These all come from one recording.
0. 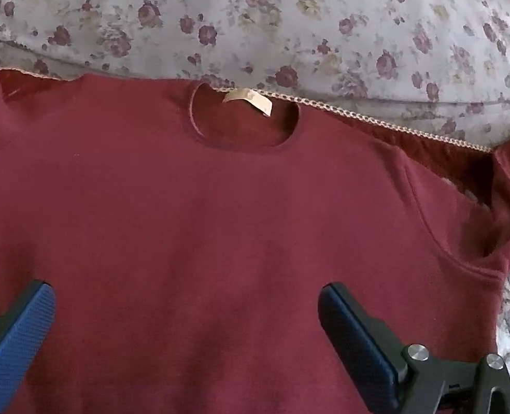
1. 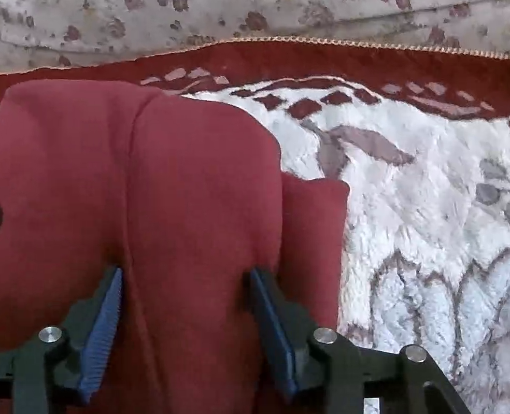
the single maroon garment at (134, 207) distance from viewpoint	12 centimeters
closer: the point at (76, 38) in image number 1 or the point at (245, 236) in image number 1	the point at (245, 236) in image number 1
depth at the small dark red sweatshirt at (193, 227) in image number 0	18 centimeters
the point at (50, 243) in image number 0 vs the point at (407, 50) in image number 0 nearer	the point at (50, 243) in image number 0
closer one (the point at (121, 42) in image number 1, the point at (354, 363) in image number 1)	the point at (354, 363) in image number 1
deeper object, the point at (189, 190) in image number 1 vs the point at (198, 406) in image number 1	the point at (189, 190) in image number 1
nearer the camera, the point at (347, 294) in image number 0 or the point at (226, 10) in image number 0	the point at (347, 294) in image number 0
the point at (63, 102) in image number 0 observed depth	22 centimeters
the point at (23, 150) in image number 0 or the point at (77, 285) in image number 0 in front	the point at (77, 285) in image number 0
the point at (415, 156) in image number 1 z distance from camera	20 centimeters
